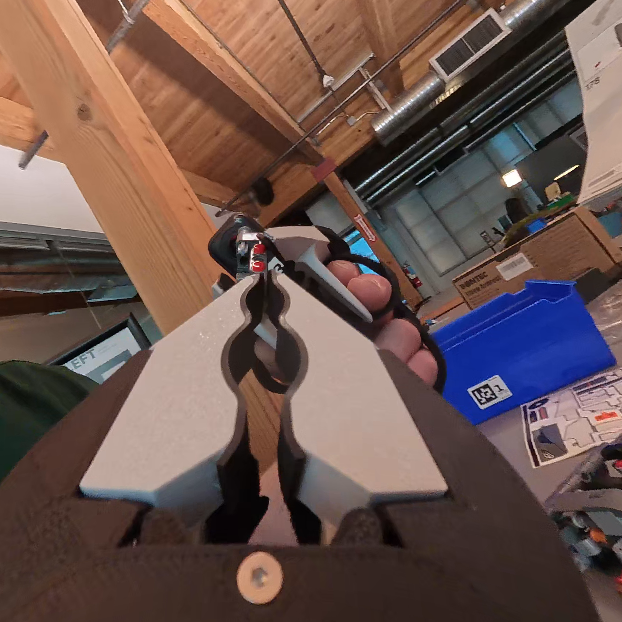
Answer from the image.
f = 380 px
Operator: How far away does the spot at pixel column 281, row 138 sit from the point where this was shot in centimetres? Tell me briefly.
Robot: 484.7 cm from the camera.
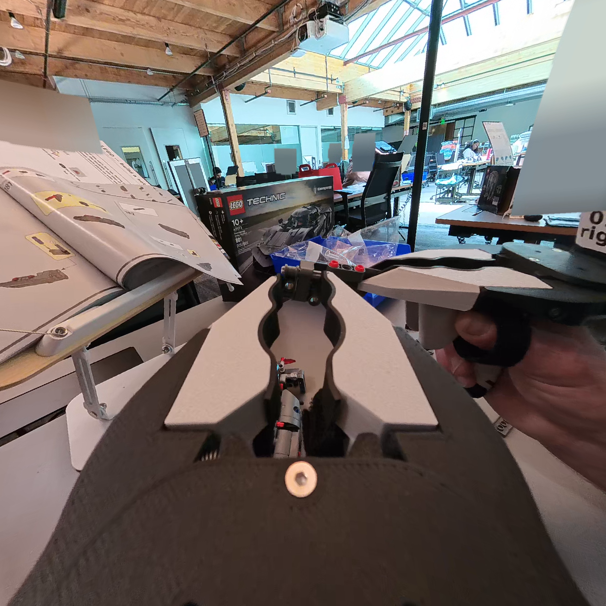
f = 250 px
Operator: How far away does the spot at pixel column 349, row 8 sit from the point where this was shot in centimetres? Tell me briefly.
Robot: 365.8 cm from the camera.
